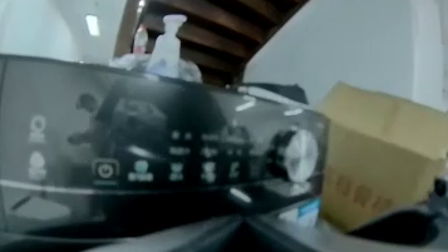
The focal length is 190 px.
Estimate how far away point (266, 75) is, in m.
2.021
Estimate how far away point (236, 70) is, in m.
2.276
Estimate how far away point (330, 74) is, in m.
1.452
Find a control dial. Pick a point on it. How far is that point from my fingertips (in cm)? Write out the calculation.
Where the fingertips would meet: pixel (253, 209), depth ≈ 11.0 cm
Control dial: pixel (295, 148), depth ≈ 20.8 cm
Forward = object depth - fingertip depth = 20.8 - 11.0 = 9.8 cm
Right of the fingertips ≈ 5.5 cm
Down from the fingertips ≈ -2.5 cm
Distance = √(forward² + right² + down²) = √(9.8² + 5.5² + (-2.5)²) = 11.5 cm
